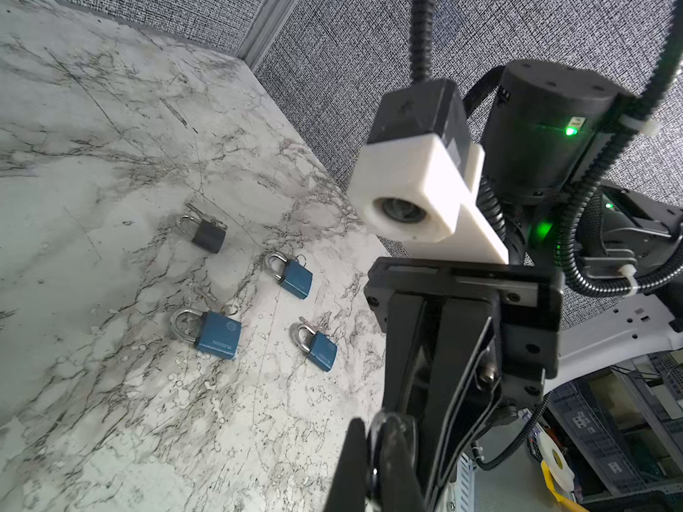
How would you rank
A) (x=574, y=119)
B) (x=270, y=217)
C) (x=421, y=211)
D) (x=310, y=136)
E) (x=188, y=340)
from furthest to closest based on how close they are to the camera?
(x=310, y=136) → (x=270, y=217) → (x=188, y=340) → (x=574, y=119) → (x=421, y=211)

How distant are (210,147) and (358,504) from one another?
1.581 feet

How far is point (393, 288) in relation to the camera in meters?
0.16

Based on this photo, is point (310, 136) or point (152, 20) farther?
point (310, 136)

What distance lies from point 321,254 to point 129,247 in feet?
0.88

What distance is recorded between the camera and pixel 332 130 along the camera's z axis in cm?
73.0

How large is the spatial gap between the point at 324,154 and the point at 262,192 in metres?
0.32

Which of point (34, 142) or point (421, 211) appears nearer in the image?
point (421, 211)

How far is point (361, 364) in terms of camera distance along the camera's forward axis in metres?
0.43

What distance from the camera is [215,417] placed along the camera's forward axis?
0.885ft

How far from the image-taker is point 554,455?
0.66m

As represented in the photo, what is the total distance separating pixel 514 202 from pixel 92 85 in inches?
18.12

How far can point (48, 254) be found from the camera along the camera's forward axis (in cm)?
25.8

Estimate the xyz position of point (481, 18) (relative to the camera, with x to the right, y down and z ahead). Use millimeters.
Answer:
(265, -418, 553)

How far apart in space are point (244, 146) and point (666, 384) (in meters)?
0.97

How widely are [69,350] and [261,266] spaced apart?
7.84 inches

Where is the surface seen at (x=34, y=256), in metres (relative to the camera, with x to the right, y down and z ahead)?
(-0.230, 0.001, 0.251)

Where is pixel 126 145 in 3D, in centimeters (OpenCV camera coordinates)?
(-23.7, -11.4, 36.3)

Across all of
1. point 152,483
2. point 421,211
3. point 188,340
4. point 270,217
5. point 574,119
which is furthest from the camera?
point 270,217

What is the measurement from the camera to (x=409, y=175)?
92 millimetres

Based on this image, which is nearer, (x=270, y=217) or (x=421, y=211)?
(x=421, y=211)

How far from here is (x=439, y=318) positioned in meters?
0.14

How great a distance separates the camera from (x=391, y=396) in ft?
0.42
